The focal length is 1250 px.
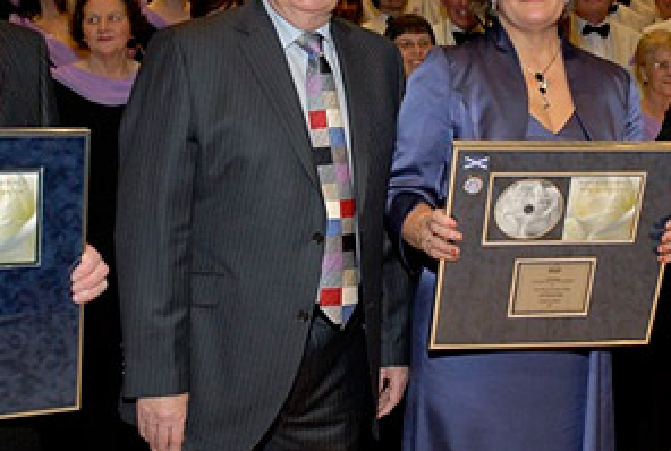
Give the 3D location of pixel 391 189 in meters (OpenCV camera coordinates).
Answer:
(0.13, -0.09, 3.00)

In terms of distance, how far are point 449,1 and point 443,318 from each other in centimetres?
431

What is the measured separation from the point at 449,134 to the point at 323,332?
1.84 feet

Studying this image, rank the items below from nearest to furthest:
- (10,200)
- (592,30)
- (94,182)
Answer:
(10,200), (94,182), (592,30)

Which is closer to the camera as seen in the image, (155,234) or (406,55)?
(155,234)

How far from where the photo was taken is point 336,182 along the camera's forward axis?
2801mm

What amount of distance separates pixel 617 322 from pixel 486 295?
34 centimetres

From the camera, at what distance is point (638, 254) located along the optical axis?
2.84 meters

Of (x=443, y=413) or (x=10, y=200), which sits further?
(x=443, y=413)

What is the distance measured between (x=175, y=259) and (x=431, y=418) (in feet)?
2.52

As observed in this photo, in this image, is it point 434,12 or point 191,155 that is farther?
point 434,12

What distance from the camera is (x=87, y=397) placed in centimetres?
493

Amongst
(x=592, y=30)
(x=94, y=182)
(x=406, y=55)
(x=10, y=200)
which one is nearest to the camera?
(x=10, y=200)

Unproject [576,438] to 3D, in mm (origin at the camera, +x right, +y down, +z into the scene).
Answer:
(587, 516, 3073)

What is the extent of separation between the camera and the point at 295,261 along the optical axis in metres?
2.71

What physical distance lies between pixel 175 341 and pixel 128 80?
105 inches

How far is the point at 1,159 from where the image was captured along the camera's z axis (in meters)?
2.14

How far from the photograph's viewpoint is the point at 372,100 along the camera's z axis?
2.90 metres

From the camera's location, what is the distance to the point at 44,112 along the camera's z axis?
96.3 inches

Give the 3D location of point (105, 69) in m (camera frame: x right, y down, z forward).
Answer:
(-0.95, -0.65, 5.17)

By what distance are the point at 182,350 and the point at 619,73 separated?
130 centimetres

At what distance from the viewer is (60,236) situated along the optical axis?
223cm

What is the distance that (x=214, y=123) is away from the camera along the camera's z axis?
269 cm
